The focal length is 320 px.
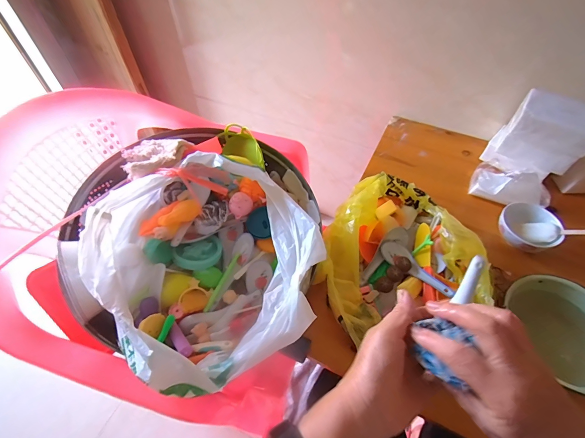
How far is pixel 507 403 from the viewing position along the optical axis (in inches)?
9.75

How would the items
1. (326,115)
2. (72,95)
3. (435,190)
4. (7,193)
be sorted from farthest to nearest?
(326,115), (435,190), (72,95), (7,193)

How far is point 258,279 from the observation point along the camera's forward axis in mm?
476

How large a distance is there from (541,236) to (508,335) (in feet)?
1.430

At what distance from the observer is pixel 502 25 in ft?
1.989

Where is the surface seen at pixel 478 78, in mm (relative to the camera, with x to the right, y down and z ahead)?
(418, -316, 712)

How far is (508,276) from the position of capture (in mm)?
574

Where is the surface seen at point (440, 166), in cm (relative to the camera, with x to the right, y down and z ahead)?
(35.6, -12.7, 76.2)

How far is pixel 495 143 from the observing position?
69.6 cm

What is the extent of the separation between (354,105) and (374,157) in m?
0.263

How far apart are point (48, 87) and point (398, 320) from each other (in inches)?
53.12

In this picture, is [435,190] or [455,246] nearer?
[455,246]

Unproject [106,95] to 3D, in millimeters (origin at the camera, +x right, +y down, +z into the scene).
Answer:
(-359, -239, 613)

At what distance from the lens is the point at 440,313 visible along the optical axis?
0.960ft

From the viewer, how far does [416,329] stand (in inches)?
11.98

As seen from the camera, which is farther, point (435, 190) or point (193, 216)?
point (435, 190)

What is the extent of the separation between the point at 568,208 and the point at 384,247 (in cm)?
46.2

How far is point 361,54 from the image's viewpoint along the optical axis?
2.702 ft

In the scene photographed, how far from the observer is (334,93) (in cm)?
94.2

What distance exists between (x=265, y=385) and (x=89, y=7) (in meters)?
1.105

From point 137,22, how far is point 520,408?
4.248 feet

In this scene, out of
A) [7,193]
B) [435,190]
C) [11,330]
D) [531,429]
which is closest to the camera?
[531,429]

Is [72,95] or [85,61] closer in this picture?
[72,95]
